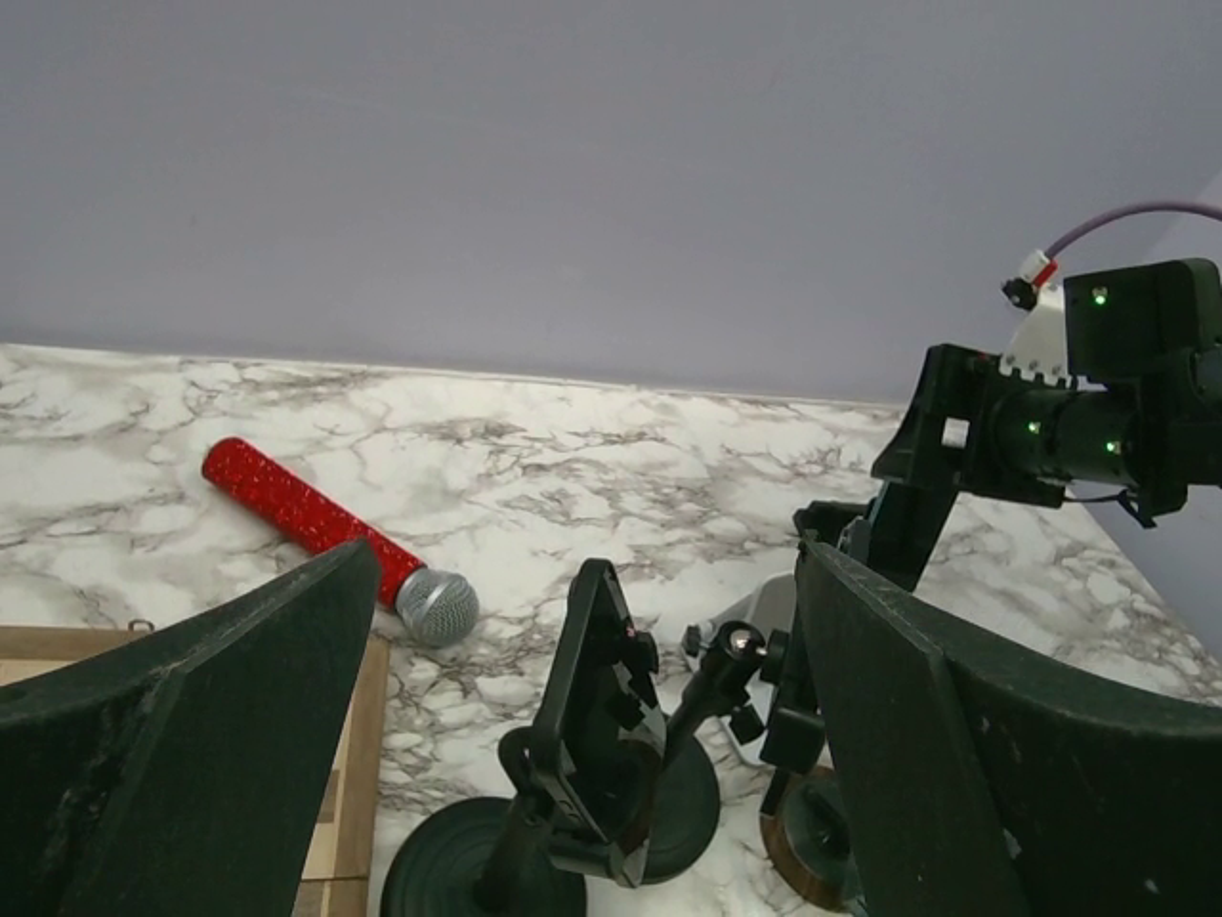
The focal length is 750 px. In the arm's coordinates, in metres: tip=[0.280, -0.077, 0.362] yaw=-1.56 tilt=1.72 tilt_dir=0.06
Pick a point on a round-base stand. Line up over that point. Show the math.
Round-base stand: pixel (596, 717)
Going straight down, the gripper lands: below the picture
Error right in the picture ≈ 0.031 m
Error up in the picture ≈ 0.033 m
Picture right, in the arm's axes = (cos(yaw), sin(yaw)) = (cos(-1.56), sin(-1.56)) = (0.011, -1.000)
Picture up, in the arm's axes = (-sin(yaw), cos(yaw)) = (1.000, 0.011)
Move = error right · picture right + error up · picture up = 0.031 · (0.011, -1.000) + 0.033 · (1.000, 0.011) = (0.033, -0.031) m
New position = tip + move = (0.280, -0.077) + (0.033, -0.031) = (0.313, -0.108) m
Length of the move = √(0.033² + (-0.031)²) = 0.045 m
Lined up before the move (within 0.02 m)? 0.045 ≥ 0.02, so no
